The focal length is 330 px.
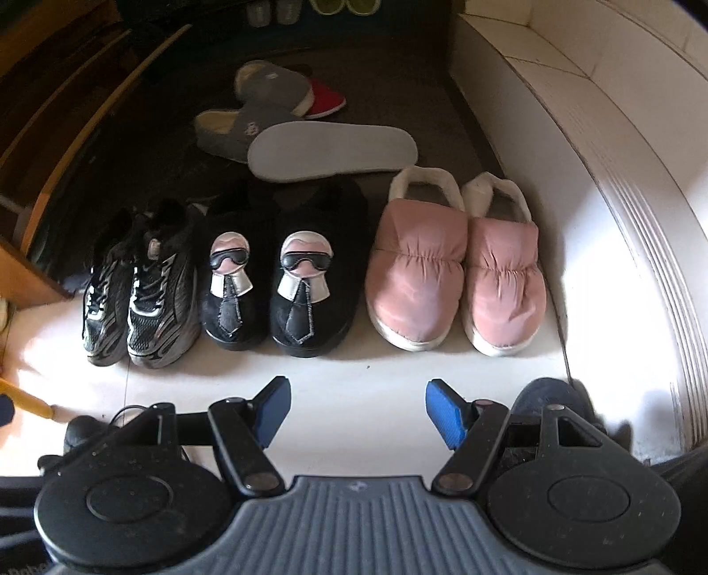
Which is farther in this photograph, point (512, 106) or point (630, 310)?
point (512, 106)

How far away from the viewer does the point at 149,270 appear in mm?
352

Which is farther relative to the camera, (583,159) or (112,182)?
(112,182)

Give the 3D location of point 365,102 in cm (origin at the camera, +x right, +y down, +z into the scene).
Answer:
(1.6, -43.0, 59.7)

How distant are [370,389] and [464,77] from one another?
0.69m

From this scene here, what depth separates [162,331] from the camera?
357 mm

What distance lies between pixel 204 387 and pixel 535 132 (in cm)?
56.9

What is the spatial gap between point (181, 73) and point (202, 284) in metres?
0.90

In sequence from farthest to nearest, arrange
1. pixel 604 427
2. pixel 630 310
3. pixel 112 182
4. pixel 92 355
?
pixel 112 182
pixel 92 355
pixel 604 427
pixel 630 310

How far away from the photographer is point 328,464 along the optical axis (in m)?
0.34

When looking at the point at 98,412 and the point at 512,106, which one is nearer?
the point at 98,412

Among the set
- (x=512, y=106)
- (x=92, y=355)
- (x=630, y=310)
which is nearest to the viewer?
(x=630, y=310)

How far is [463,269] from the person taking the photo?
1.249ft

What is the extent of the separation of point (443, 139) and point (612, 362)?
18.54 inches

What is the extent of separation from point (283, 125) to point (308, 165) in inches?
3.40

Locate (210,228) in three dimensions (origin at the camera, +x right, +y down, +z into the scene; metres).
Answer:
(-0.180, -0.096, 0.367)

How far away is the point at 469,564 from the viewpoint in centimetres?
3.3

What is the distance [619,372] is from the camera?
0.26m

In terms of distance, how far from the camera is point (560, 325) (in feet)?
1.27

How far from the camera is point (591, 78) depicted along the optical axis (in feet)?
1.27

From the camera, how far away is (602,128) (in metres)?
0.31

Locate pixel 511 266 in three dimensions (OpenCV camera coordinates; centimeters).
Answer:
(17.8, -4.7, 35.0)

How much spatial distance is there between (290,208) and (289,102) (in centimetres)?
22.7
